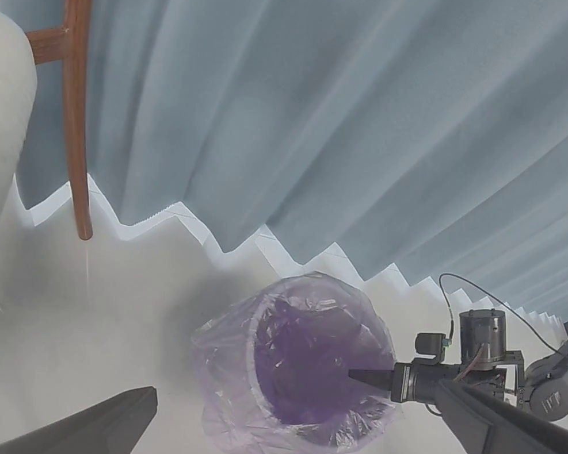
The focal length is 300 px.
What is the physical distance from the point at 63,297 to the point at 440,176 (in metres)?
0.744

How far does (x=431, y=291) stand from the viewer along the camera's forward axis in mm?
945

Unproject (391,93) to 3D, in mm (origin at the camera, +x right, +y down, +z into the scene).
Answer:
(162, -205, 420)

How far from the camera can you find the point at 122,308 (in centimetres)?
47.6

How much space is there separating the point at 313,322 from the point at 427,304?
679mm

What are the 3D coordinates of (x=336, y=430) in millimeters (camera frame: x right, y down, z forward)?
(58, 224, 283)

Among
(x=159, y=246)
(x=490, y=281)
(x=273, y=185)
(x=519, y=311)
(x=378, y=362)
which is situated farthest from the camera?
(x=519, y=311)

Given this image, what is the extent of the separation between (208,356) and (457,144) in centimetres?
56.4

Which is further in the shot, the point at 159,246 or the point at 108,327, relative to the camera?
the point at 159,246

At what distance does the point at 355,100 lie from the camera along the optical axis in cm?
44.3

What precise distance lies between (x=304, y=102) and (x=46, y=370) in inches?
21.71

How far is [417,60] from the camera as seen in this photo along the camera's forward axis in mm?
376

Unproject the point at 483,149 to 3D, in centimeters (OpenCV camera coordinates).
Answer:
(37.5, -15.1, 48.9)

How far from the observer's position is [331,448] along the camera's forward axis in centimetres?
27.4

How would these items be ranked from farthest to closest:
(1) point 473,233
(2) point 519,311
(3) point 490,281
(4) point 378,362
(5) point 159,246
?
(2) point 519,311 > (3) point 490,281 > (1) point 473,233 > (5) point 159,246 > (4) point 378,362

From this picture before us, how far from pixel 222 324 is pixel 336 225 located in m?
0.315

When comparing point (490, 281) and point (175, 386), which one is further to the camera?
point (490, 281)

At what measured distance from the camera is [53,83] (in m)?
0.323

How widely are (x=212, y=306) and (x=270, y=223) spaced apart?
231mm

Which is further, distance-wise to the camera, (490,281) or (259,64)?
(490,281)

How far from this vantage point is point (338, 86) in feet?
1.113

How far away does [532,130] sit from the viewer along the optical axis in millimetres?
418

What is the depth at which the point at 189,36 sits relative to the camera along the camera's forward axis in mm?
301
